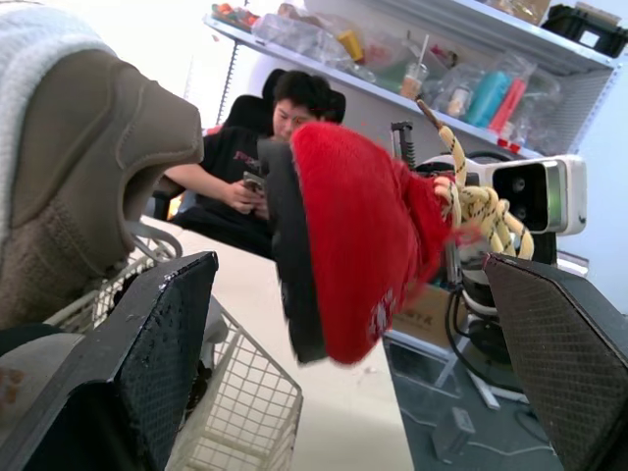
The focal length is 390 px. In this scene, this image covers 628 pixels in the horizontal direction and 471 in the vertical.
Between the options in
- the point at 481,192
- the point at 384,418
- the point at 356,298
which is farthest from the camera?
the point at 384,418

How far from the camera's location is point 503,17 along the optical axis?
125.1 centimetres

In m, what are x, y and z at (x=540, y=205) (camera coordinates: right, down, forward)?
(0.135, -0.018, 0.229)

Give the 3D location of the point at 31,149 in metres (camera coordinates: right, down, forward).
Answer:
(-0.133, -0.040, 0.179)

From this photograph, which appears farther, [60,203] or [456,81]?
[456,81]

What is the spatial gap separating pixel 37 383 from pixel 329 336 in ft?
0.33

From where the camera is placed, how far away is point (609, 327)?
2.47 inches

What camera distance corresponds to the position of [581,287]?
0.07 m

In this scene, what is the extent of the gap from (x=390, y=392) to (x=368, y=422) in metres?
0.08

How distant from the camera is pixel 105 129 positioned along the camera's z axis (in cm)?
18.7

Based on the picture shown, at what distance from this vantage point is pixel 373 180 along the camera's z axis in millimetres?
109

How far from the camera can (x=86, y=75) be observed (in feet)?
0.61

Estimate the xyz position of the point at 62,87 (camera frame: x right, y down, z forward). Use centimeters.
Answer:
(-11.9, -7.0, 18.0)

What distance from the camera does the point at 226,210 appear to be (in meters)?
1.11

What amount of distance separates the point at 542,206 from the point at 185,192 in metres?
1.07

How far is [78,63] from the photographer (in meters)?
0.18

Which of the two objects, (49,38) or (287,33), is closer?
(49,38)

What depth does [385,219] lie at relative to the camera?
0.11 m

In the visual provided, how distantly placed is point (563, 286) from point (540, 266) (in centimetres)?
1.1

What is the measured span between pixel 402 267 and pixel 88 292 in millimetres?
179

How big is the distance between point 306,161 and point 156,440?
0.07m

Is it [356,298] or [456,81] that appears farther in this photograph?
[456,81]

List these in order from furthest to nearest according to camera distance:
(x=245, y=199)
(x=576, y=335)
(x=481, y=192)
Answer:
(x=245, y=199) → (x=481, y=192) → (x=576, y=335)
